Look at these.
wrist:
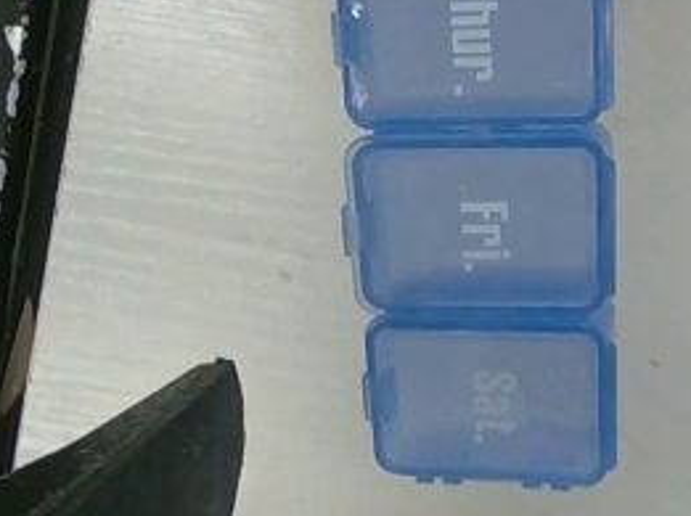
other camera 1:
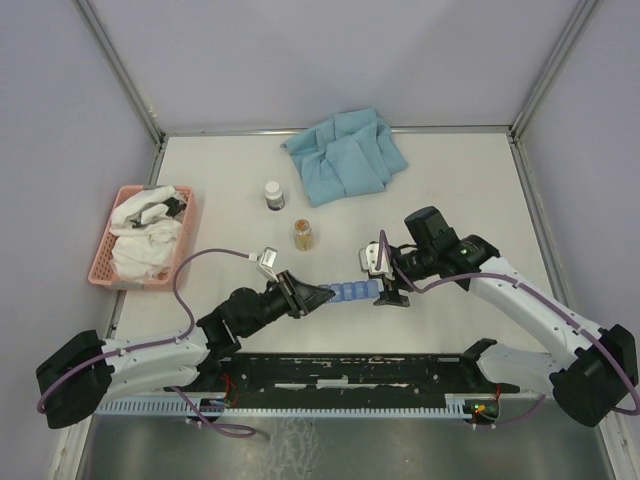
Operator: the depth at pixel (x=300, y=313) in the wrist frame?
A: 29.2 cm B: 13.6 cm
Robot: A
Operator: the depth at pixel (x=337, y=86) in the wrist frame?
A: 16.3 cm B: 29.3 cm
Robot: B
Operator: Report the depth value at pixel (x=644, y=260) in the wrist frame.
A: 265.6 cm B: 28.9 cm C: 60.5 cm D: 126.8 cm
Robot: B
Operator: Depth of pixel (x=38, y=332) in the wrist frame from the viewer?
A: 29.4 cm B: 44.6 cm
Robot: A
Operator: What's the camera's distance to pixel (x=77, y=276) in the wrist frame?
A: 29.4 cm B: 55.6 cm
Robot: A
